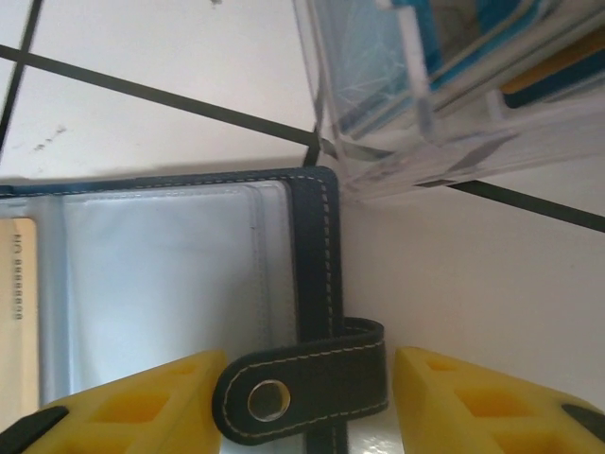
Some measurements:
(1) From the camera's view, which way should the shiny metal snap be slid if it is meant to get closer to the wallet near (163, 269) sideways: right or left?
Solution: left
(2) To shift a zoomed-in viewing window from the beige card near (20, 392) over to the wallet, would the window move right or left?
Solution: right
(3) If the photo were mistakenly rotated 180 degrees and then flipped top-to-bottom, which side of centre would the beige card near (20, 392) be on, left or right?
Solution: right
